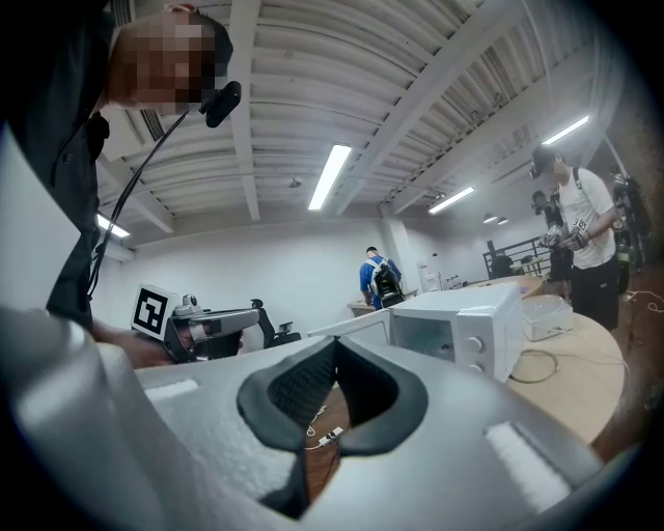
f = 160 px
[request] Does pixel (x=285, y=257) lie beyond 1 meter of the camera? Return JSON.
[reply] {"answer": true}
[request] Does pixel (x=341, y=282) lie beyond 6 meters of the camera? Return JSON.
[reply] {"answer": false}
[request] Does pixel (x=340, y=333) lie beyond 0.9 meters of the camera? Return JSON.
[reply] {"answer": false}
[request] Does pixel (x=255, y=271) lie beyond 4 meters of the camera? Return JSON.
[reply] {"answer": false}
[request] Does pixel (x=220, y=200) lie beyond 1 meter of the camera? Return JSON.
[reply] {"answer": true}
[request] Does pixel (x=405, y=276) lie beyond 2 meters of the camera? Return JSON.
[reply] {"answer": true}
